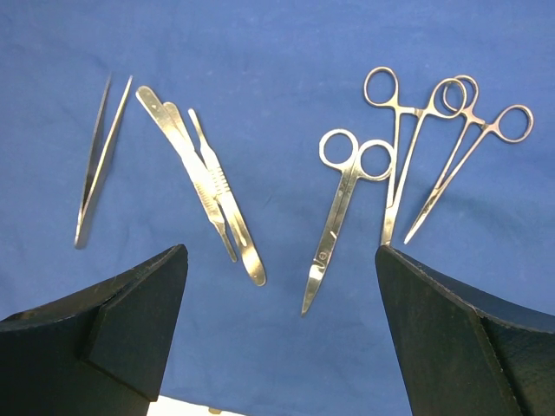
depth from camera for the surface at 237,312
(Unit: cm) 24.5 centimeters
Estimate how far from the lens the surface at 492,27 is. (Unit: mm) 238 millimeters
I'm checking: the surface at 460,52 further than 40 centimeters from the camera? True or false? false
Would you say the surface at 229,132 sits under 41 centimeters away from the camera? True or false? true
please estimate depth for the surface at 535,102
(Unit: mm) 234 millimeters
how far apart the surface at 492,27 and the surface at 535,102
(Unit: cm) 6.1 centimeters
